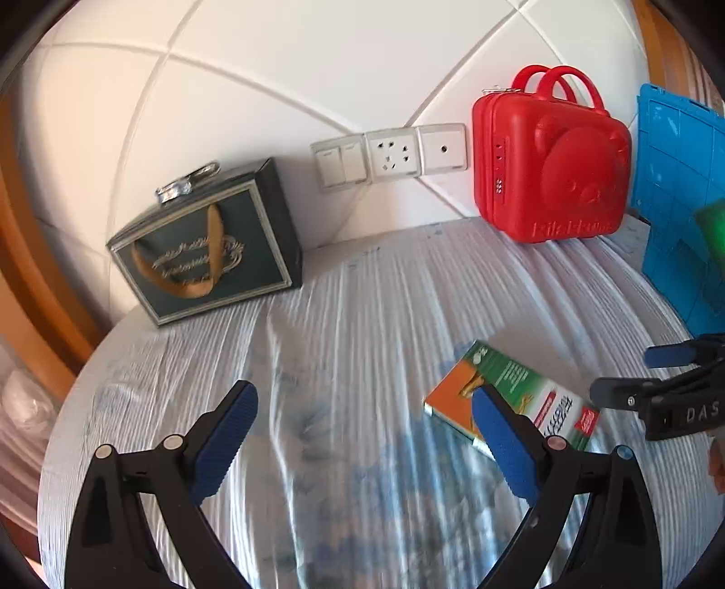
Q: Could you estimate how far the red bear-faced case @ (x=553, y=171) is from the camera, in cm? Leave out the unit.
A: 27.0
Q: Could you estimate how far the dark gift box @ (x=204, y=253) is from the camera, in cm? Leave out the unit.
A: 32.5
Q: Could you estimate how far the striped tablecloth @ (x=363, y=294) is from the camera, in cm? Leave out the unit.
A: 35.8
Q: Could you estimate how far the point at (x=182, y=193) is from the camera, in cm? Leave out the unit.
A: 28.5
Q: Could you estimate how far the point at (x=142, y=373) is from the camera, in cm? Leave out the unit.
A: 31.5
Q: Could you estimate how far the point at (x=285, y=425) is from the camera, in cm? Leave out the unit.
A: 23.6
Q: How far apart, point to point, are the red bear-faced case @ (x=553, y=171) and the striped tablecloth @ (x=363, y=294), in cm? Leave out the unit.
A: 31.1
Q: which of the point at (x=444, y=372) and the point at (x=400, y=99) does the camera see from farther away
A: point at (x=400, y=99)
